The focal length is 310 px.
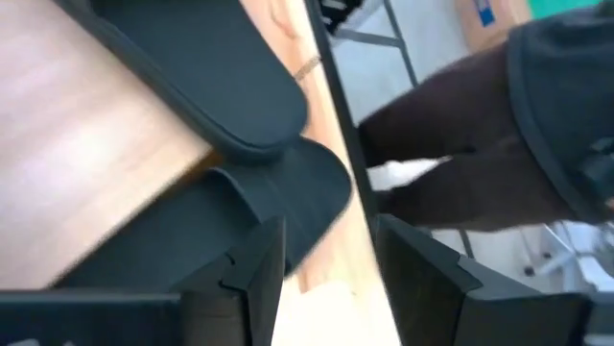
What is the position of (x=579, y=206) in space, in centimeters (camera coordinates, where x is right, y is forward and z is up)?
(34.5, 39.1, -3.9)

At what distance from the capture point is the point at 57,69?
0.174 meters

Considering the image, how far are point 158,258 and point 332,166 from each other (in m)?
0.150

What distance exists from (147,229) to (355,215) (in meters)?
0.199

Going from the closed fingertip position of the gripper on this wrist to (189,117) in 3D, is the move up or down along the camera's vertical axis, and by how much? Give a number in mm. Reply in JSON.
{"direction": "up", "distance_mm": 52}

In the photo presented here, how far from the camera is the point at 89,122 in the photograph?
0.583ft

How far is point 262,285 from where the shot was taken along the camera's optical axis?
0.068m

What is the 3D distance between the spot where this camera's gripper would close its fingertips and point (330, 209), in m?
0.138

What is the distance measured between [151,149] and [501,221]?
1.685ft

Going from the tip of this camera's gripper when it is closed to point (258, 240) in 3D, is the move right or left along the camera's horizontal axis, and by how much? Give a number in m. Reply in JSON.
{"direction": "left", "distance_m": 0.023}

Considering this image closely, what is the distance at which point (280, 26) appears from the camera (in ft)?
1.091

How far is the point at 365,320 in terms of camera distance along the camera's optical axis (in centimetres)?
32.0

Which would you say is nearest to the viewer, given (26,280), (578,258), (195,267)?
(26,280)

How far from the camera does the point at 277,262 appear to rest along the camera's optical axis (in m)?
0.084

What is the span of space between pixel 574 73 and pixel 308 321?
41.6 centimetres

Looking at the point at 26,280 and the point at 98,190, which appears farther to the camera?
the point at 98,190

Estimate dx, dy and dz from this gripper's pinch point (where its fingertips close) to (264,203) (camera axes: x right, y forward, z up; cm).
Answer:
(-4.1, 10.3, 0.0)

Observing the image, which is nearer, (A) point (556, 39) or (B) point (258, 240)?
(B) point (258, 240)

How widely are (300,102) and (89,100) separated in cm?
12.8

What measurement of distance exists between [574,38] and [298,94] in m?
0.383

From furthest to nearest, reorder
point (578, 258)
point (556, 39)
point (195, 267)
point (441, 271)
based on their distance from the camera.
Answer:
point (578, 258) > point (556, 39) > point (195, 267) > point (441, 271)

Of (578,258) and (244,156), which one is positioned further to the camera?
(578,258)

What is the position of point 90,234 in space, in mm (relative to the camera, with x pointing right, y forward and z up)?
(-118, 167, -32)

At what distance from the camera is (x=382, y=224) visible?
9.7 cm

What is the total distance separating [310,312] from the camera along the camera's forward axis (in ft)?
0.919

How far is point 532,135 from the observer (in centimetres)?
40.6

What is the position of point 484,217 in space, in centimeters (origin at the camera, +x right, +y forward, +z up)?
(28.8, 50.6, -6.9)
